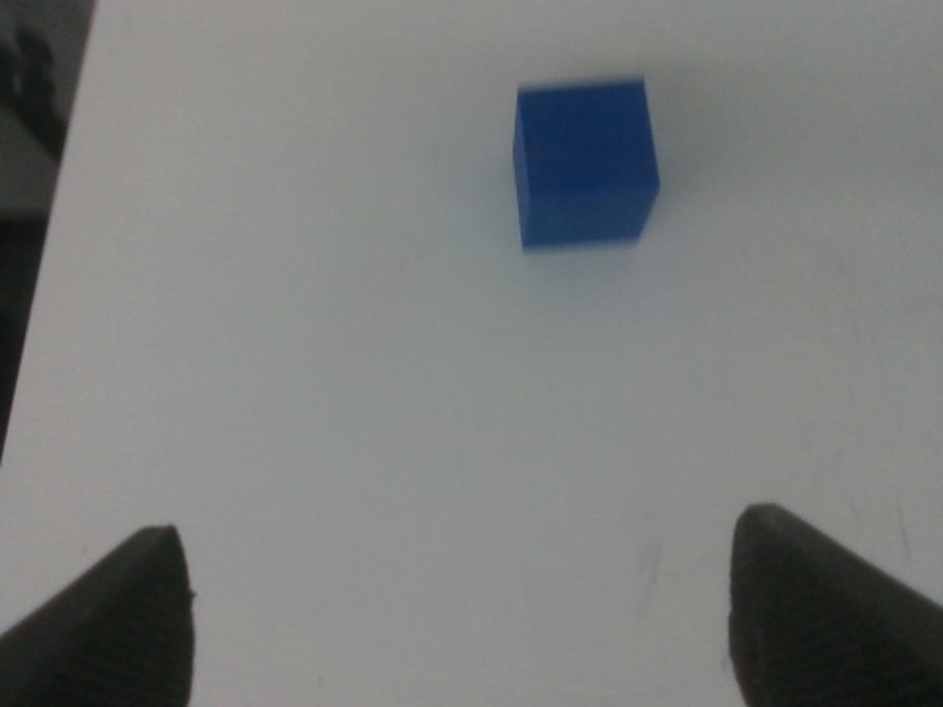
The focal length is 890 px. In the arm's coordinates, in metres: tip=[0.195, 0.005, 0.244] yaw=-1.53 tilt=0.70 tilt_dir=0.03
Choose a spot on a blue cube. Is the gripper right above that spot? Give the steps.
Blue cube: at (586, 165)
Spot straight below the gripper: (459, 634)
Error right in the picture ≈ 0.053 m
Error up in the picture ≈ 0.163 m
Picture right, in the arm's axes = (cos(yaw), sin(yaw)) = (cos(-1.53), sin(-1.53)) = (0.041, -0.999)
Picture up, in the arm's axes = (-sin(yaw), cos(yaw)) = (0.999, 0.041)
Move = error right × picture right + error up × picture up = 0.053 × (0.041, -0.999) + 0.163 × (0.999, 0.041) = (0.165, -0.046) m
New position = tip + move = (0.195, 0.005) + (0.165, -0.046) = (0.360, -0.041) m
Length of the move = √(0.165² + (-0.046)²) = 0.171 m
Lined up (within 0.02 m)? 0.171 ≥ 0.02, so no
